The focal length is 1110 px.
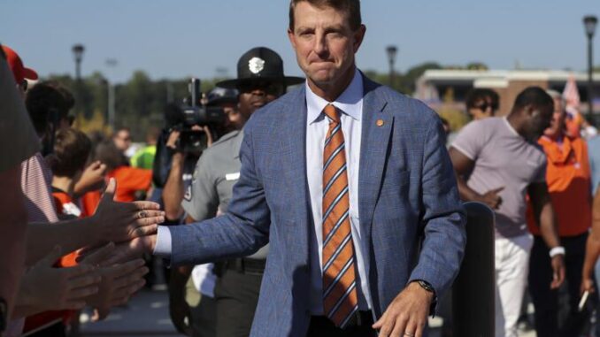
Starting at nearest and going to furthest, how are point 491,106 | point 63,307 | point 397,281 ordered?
point 63,307, point 397,281, point 491,106

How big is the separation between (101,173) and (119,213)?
11.0 feet

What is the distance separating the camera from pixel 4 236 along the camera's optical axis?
8.51ft

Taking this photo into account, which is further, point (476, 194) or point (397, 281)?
point (476, 194)

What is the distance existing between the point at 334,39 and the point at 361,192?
0.53m

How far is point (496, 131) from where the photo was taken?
795 cm

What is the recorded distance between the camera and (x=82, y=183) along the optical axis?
6.96m

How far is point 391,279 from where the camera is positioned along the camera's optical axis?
12.1 feet

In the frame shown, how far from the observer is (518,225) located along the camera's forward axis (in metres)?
7.92

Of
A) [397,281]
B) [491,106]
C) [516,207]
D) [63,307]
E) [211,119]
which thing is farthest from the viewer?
[491,106]

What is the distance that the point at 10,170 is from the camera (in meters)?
2.59

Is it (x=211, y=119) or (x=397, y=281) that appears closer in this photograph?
(x=397, y=281)

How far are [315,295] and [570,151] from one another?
577 cm

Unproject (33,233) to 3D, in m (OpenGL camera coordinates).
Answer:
(-0.87, -0.21, -3.61)

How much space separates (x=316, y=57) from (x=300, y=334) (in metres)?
0.94

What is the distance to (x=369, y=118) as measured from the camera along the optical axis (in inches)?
149

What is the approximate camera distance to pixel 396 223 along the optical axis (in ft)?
12.0

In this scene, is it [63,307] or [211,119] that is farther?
[211,119]

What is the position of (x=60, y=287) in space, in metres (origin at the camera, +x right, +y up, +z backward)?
(-0.65, -0.32, -3.03)

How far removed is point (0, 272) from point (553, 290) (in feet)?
20.6

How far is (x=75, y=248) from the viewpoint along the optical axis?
3.68 metres

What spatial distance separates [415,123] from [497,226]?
4.38 metres

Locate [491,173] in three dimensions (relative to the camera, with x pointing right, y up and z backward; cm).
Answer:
(137, -4, -792)
